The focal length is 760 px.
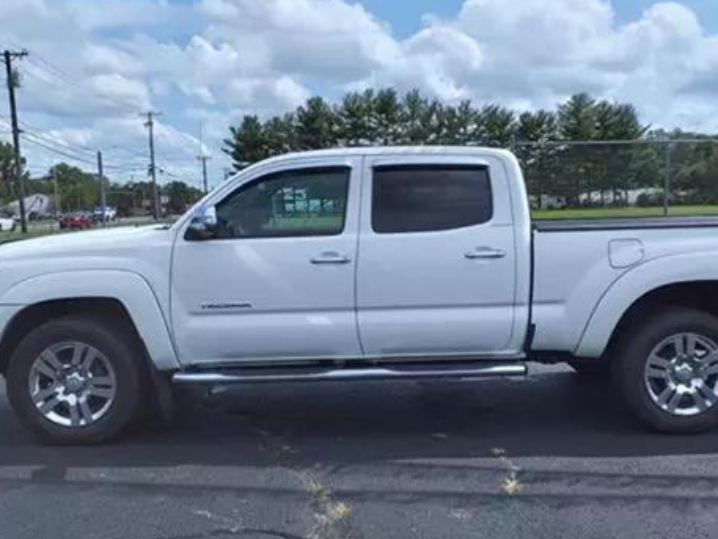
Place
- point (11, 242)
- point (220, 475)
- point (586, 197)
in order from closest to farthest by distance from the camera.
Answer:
point (220, 475) < point (11, 242) < point (586, 197)

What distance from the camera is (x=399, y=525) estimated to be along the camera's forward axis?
3.83 m

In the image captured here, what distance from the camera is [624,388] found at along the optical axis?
5.07 meters

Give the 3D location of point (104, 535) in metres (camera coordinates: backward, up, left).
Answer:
(-3.86, -1.33, 1.27)

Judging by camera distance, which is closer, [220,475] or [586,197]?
[220,475]

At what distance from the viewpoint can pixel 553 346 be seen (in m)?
5.13

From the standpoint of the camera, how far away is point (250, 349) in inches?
203

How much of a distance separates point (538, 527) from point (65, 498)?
104 inches

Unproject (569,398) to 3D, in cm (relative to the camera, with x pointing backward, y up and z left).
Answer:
(-613, -106, -173)

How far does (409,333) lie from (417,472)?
0.95 metres

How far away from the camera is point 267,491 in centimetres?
439

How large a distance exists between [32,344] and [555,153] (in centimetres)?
945

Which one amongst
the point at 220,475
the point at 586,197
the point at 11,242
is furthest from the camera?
the point at 586,197

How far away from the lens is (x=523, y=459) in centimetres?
472

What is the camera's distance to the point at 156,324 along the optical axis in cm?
516

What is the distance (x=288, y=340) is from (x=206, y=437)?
98cm

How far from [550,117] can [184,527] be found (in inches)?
1173

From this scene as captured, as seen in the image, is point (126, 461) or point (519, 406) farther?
point (519, 406)

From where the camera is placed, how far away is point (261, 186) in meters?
5.27

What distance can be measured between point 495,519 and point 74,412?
3008mm

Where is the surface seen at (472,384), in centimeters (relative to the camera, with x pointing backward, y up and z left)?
(-668, -102, -100)

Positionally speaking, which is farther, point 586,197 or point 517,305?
point 586,197

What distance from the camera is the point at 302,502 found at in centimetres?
420
